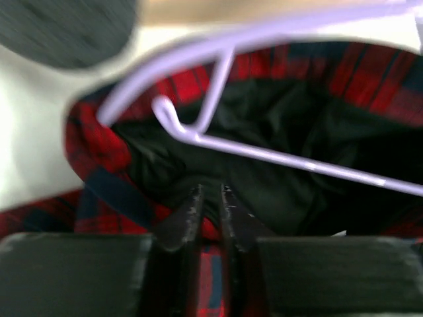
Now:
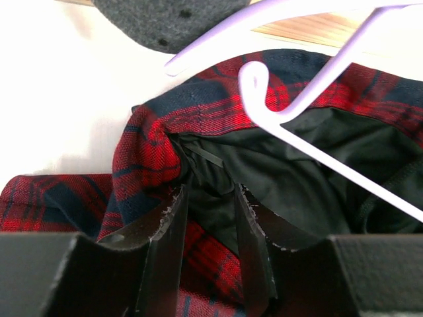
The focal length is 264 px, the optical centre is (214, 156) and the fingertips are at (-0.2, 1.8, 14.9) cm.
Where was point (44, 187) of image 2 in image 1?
[21, 216]
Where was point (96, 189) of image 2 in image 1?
[67, 205]
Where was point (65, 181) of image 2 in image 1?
[38, 206]
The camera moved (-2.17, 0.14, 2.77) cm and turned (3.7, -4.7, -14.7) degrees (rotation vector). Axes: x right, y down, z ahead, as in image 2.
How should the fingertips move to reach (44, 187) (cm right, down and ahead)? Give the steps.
In image 1: (21, 216)
Lens distortion: small
Corrected for the turn = (21, 216) rotated by (-3.7, 4.7, 14.7) degrees = (40, 184)
Shift in x = 40 − 44 = -4 px, too small to triangulate
Depth by eye ≈ 14.6 cm
Right of the camera = (x − centre x) × depth ÷ focal length = (44 − 214) × 14.6 ÷ 264 = -9.4 cm
Down from the camera = (y − centre y) × depth ÷ focal length = (187 − 156) × 14.6 ÷ 264 = 1.7 cm
Offset = (right, down, depth) − fingertips = (-9.4, 1.7, 14.6) − (-0.2, 1.8, 14.9) = (-9.2, -0.1, -0.3) cm
Is that point where the fingertips would close? no
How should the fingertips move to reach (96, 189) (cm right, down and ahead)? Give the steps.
In image 1: (67, 205)
Lens distortion: small, but the parallax is too slight for a reliable depth
Depth by eye ≈ 15.9 cm
Right of the camera = (x − centre x) × depth ÷ focal length = (96 − 214) × 15.9 ÷ 264 = -7.1 cm
Down from the camera = (y − centre y) × depth ÷ focal length = (189 − 156) × 15.9 ÷ 264 = 2.0 cm
Offset = (right, down, depth) − fingertips = (-7.1, 2.0, 15.9) − (-0.2, 1.8, 14.9) = (-6.9, 0.2, 1.0) cm
Is that point where the fingertips would close? no
